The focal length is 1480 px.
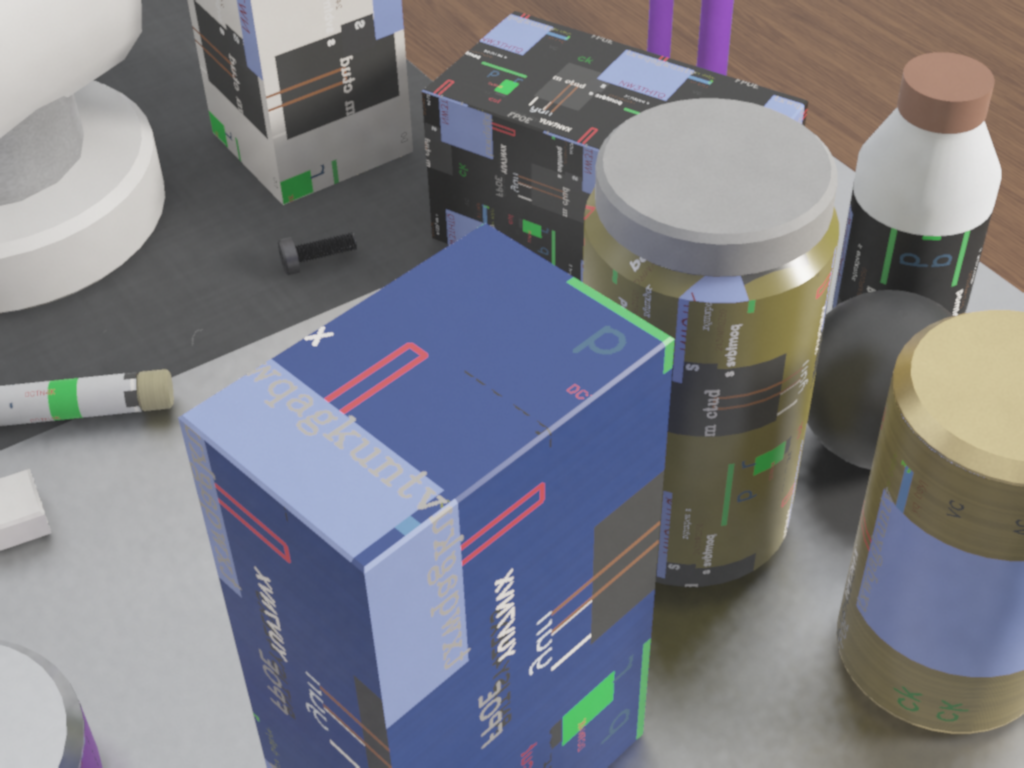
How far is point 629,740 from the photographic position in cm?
45.4

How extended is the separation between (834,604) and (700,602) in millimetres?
44

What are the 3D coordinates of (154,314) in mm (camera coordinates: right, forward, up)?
(-146, 605, 28)

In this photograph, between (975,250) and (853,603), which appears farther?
(975,250)

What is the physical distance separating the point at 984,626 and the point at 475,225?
28.1cm

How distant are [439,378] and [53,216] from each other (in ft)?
1.041

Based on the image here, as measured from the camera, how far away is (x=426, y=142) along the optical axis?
1.966 feet

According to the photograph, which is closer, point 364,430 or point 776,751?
point 364,430

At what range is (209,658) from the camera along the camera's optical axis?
19.03 inches

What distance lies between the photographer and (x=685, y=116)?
43.3cm

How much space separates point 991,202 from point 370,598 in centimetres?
31.2

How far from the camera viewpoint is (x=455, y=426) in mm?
323

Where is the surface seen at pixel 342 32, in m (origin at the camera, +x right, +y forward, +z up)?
(-0.071, 0.618, 0.146)

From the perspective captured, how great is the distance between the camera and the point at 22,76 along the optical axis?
560 mm

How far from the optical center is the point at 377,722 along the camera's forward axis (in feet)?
1.107

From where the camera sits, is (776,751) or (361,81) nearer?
(776,751)

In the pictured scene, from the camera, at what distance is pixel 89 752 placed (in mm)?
432
